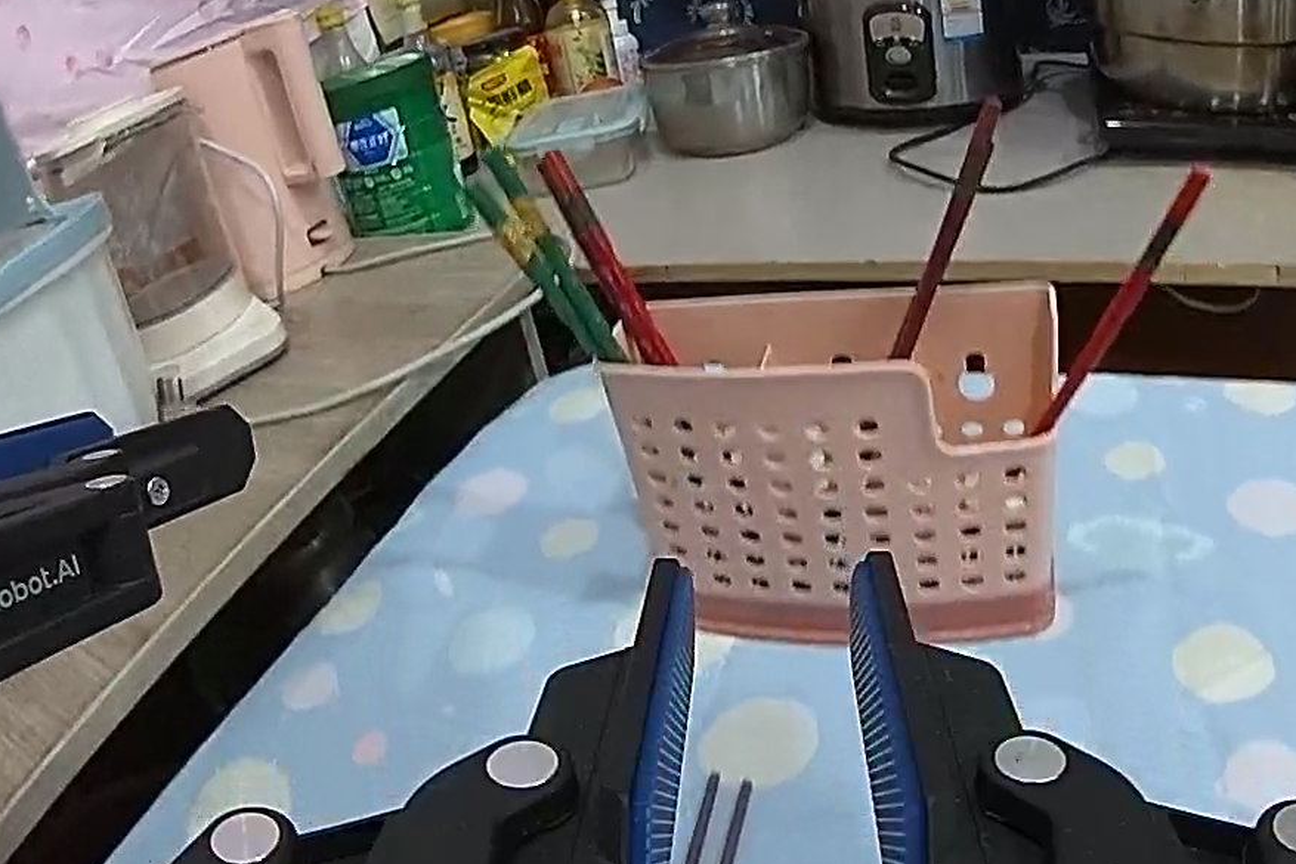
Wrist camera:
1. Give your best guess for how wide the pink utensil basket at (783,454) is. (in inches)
About 7.0 in across.
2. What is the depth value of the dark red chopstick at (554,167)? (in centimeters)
Roughly 38.6 cm.
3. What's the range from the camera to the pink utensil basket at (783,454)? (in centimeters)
Its depth is about 36.3 cm.
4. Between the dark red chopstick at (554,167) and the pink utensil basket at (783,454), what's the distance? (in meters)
Around 0.158 m, point to point.
